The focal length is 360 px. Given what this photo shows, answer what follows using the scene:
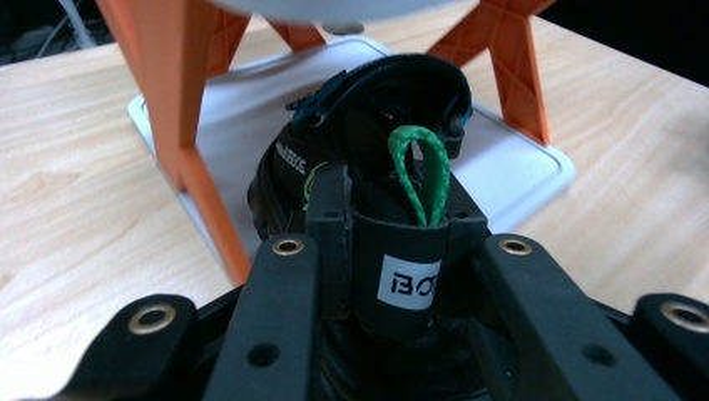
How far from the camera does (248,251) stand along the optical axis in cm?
20.1

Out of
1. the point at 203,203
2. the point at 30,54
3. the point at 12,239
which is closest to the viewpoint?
the point at 203,203

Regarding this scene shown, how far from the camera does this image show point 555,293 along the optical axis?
6.4cm

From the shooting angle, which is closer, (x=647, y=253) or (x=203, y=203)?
(x=203, y=203)

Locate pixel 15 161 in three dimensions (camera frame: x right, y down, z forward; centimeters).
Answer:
(-23.4, -2.7, 24.8)

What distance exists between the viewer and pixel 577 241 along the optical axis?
233 millimetres

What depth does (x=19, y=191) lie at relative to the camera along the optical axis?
0.758ft

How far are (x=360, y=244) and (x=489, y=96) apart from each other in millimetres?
309

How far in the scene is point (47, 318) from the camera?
17.9 centimetres

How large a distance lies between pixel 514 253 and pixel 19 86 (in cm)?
40.6

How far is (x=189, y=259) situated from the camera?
0.677 ft

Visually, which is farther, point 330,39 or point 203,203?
point 330,39

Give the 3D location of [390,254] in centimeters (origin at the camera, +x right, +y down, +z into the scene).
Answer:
(0.8, 1.2, 8.3)

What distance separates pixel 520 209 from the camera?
23.3 cm

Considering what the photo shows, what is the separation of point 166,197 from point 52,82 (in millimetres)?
188

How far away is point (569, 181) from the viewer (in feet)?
0.83

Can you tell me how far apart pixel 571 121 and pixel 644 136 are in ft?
0.21
